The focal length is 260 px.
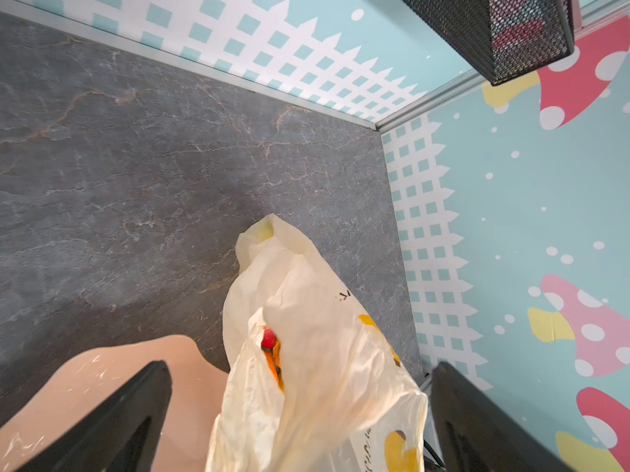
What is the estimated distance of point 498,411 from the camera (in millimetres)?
76

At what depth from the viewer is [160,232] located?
1.175ft

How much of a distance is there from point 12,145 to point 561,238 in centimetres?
92.9

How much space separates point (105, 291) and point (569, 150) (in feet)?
2.829

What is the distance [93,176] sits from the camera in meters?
0.312

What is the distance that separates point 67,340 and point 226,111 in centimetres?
38.3

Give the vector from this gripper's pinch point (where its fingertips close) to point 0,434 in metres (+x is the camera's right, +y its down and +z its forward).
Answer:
(-0.251, 0.105, 0.108)

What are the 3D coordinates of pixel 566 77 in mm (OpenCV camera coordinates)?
(518, -309, 575)

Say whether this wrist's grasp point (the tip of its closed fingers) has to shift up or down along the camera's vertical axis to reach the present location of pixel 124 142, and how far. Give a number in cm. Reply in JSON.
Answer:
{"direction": "up", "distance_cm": 16.8}

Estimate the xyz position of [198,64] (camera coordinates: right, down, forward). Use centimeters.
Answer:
(-20.8, -28.5, 44.5)

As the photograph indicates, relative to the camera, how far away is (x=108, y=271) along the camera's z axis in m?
0.311

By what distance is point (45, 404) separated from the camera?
0.226 m

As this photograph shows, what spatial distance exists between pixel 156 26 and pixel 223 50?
0.107m

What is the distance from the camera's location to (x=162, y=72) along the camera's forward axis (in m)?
0.386

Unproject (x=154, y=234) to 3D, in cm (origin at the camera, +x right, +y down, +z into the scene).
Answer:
(-22.4, -0.2, 35.3)

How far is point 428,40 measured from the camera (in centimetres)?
53.7

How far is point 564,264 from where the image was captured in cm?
60.5

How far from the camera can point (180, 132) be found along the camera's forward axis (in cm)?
39.6

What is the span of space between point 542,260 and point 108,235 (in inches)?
32.71

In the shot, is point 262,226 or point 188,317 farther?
point 262,226

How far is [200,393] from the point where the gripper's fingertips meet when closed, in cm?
31.8

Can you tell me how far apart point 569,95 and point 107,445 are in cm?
83.2

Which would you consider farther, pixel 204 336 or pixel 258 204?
pixel 258 204

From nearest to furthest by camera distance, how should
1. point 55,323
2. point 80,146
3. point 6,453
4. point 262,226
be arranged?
1. point 6,453
2. point 55,323
3. point 80,146
4. point 262,226

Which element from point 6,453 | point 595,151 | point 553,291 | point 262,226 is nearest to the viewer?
point 6,453

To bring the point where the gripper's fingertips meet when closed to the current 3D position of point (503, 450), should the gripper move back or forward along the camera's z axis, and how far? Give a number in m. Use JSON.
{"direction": "back", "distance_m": 0.028}

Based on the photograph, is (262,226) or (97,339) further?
(262,226)
